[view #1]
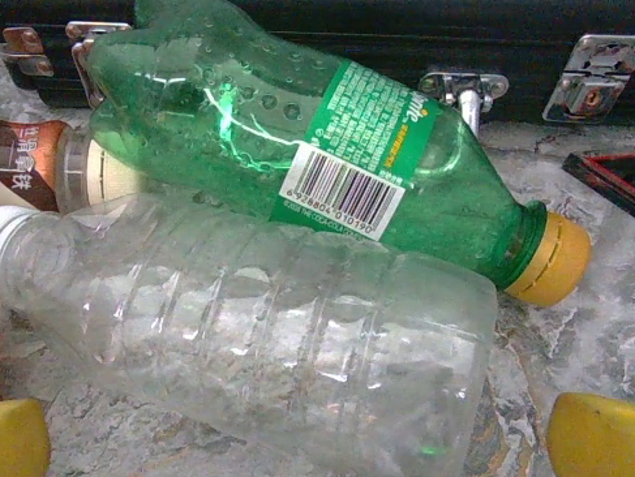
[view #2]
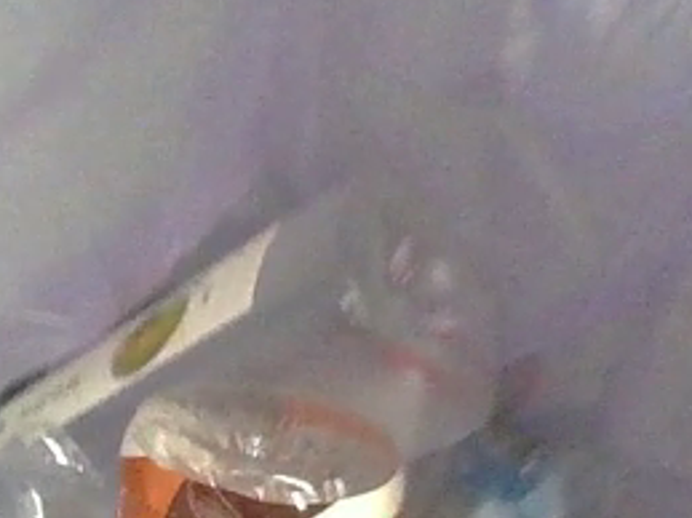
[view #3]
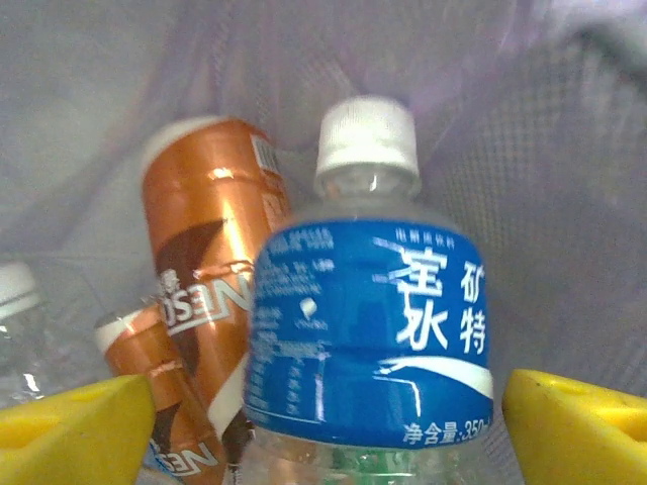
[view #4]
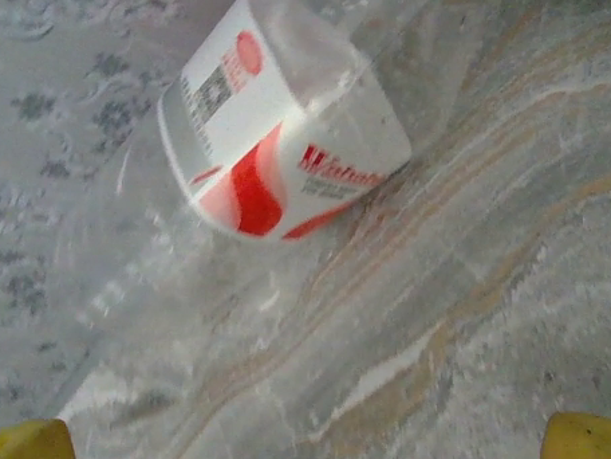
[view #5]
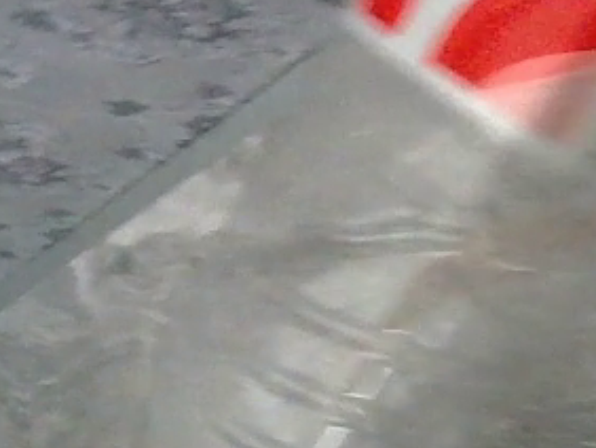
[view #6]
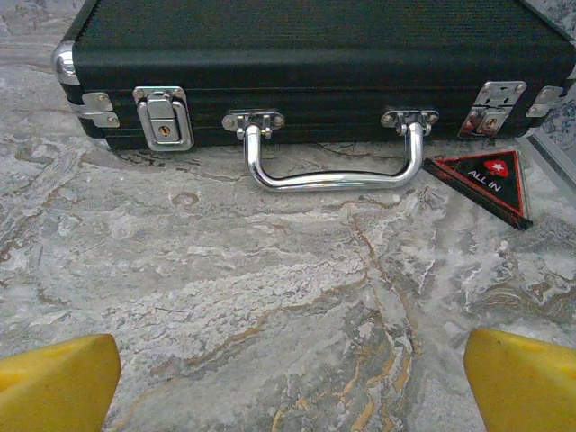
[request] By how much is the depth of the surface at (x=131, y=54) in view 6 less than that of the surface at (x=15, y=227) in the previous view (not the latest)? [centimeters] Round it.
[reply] 19
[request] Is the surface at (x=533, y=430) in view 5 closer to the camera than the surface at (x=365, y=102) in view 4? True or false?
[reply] false
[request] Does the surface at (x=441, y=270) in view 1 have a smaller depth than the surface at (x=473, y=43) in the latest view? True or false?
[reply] true
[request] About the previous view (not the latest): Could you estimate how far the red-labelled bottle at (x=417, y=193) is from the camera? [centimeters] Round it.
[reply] 21
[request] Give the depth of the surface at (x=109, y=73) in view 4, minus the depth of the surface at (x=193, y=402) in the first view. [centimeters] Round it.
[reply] 8
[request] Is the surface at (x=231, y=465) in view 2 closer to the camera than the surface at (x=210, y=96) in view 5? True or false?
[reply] true
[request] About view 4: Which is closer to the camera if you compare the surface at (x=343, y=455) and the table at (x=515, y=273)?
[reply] table at (x=515, y=273)
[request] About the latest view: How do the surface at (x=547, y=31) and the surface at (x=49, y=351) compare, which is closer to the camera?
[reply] surface at (x=49, y=351)
